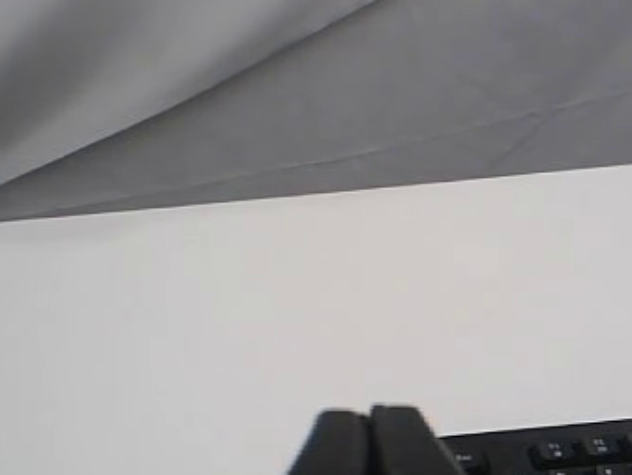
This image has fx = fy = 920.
Length of the straight line joining pixel (225, 40) and pixel (164, 352)?
[A] 90.9 cm
[B] 164.7 cm
[C] 50.2 cm
[D] 27.7 cm
C
Estimate how far from the lens pixel (494, 53) is.
[A] 209.9 cm
[B] 98.6 cm
[C] 143.9 cm
B
Along the viewing direction, how far away is pixel (458, 216)?
[A] 38.4 cm
[B] 59.7 cm
B
Estimate how far from the lens pixel (617, 333) is.
[A] 47.8 cm
[B] 4.7 cm
[C] 22.0 cm
[D] 10.1 cm
A
Pixel (164, 352) is how far from the camera?
[A] 25.0 cm
[B] 97.7 cm
[C] 49.4 cm
C
Quick one: depth of pixel (4, 275)?
[A] 31.4 cm
[B] 57.2 cm
[C] 104.4 cm
B
